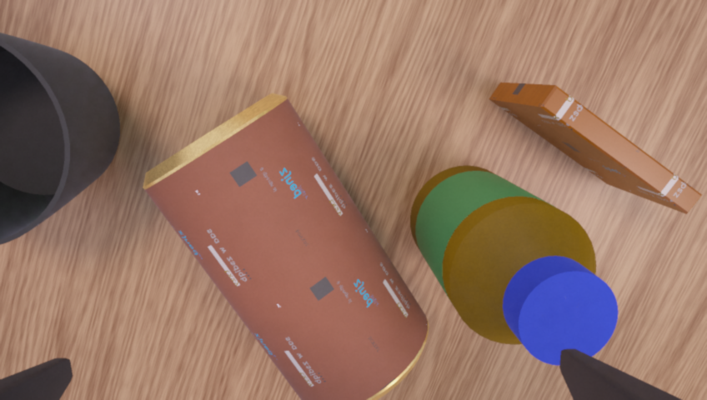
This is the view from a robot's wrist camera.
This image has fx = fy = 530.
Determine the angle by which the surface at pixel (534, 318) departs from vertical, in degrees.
90

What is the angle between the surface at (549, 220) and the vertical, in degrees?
32

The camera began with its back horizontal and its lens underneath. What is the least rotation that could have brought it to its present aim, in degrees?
14

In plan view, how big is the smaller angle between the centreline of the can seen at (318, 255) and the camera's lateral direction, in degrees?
59

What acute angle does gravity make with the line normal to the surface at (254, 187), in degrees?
16

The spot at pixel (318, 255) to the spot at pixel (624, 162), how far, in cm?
12.0

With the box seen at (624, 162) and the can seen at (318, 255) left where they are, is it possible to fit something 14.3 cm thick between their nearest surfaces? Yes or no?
no

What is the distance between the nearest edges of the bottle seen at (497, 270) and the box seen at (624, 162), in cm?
2.7

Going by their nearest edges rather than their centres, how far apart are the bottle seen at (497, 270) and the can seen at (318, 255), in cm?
1.3

